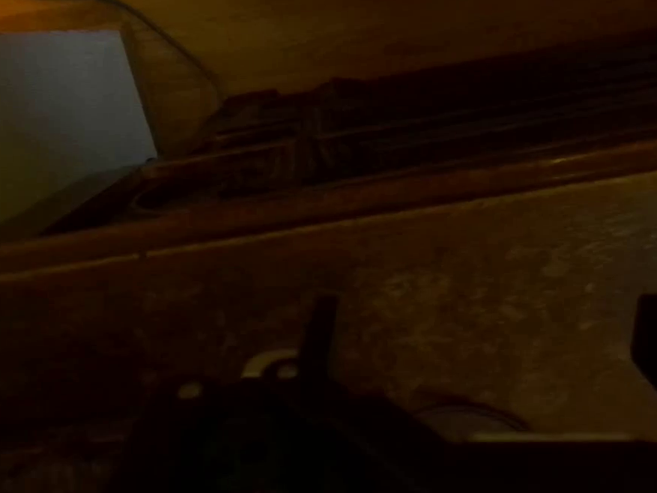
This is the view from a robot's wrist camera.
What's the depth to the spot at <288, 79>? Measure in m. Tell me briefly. The estimated depth of the spot at <288, 79> from the camera is 1.089 m.
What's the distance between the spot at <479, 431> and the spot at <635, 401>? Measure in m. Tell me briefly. The distance separating the spot at <479, 431> and the spot at <635, 401> is roughly 0.089 m.
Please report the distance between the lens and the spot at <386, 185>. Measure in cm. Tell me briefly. From where the picture was taken, the spot at <386, 185> is about 27.0 cm away.
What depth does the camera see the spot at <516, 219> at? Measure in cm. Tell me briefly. Looking through the camera, the spot at <516, 219> is about 25.6 cm away.
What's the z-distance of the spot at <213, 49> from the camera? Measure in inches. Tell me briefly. The spot at <213, 49> is at a depth of 42.2 in.
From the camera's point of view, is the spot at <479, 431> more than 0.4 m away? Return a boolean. false
